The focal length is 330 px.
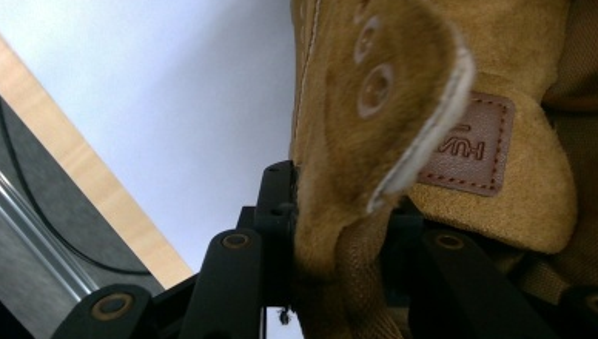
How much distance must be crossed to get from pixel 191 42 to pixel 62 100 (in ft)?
0.290

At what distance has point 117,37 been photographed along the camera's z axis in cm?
19.1

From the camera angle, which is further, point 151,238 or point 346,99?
point 151,238

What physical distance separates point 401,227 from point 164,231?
0.180 metres

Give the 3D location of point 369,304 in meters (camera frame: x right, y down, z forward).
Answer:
(0.015, 0.028, 0.069)

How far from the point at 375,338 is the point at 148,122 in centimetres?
18.2

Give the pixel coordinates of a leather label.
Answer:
(466,147)

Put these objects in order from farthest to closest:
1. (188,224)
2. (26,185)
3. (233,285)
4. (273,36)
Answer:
(26,185), (188,224), (273,36), (233,285)

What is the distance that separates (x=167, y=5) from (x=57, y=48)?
0.232 ft

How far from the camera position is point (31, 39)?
192 millimetres

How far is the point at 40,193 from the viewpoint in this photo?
900 mm

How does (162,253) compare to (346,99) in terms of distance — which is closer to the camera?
(346,99)

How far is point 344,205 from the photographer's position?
64 millimetres

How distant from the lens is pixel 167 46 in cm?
19.2

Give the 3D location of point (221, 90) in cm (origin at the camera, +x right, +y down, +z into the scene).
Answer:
(-4.6, -4.7, 19.7)

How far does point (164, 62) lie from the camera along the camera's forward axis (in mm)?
194

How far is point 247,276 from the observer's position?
6.2 cm

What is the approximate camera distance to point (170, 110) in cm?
19.9
